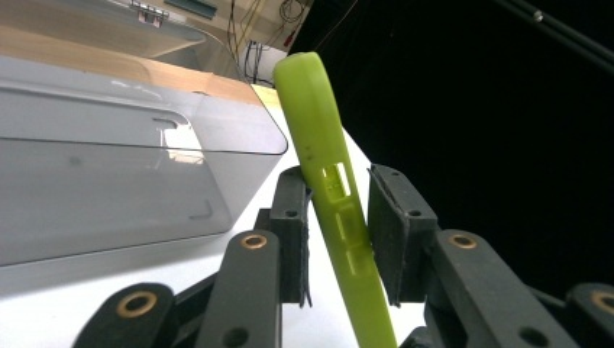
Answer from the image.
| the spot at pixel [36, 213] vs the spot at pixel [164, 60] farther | the spot at pixel [164, 60] |
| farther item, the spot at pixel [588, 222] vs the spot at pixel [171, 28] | the spot at pixel [588, 222] |
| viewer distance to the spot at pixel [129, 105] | 31.6 centimetres |
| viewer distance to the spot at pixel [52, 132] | 24.7 centimetres |
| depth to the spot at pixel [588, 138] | 83.2 centimetres |
